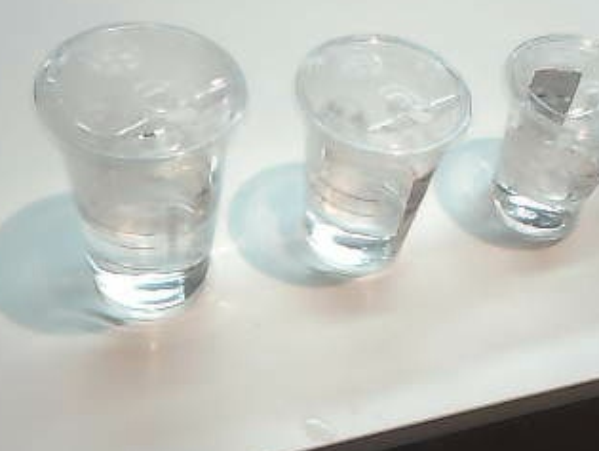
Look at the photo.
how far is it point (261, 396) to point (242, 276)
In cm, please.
8.1 cm
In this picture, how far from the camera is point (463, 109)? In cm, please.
46.1 cm
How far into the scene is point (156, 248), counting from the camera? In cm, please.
44.5 cm
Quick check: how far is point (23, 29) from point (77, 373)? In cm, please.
29.5 cm
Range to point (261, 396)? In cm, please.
47.4 cm
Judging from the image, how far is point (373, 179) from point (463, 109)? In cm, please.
6.3 cm
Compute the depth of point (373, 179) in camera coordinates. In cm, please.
45.5 cm
